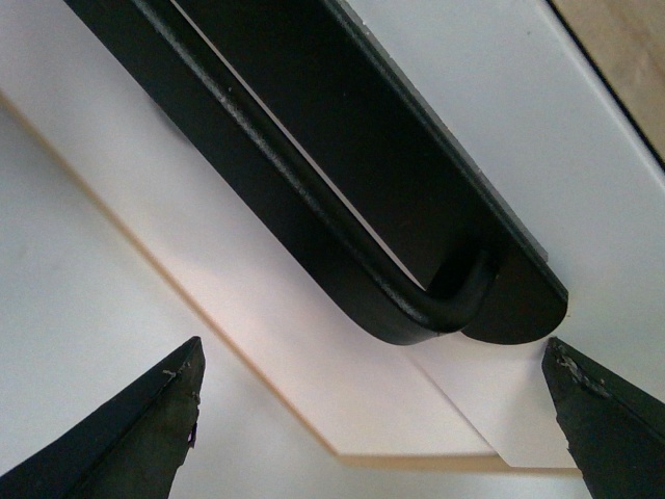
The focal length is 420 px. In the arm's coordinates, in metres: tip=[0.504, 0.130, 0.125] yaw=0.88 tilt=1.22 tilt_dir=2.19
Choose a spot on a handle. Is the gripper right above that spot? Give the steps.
Handle: pixel (313, 208)
Going straight down, the gripper lands at: (365, 347)
Offset right in the picture ≈ -0.034 m
Offset up in the picture ≈ 0.007 m
Picture right, in the arm's axes = (cos(yaw), sin(yaw)) = (cos(0.88), sin(0.88)) = (0.637, 0.771)
Picture up, in the arm's axes = (-sin(yaw), cos(yaw)) = (-0.771, 0.637)
Move = offset right × picture right + offset up × picture up = -0.034 × (0.637, 0.771) + 0.007 × (-0.771, 0.637) = (-0.027, -0.022) m
Goal = tip + move = (0.504, 0.130) + (-0.027, -0.022) = (0.477, 0.108) m
Length of the move = √((-0.027)² + (-0.022)²) = 0.035 m
Lined up (within 0.02 m)? 0.035 ≥ 0.02, so no
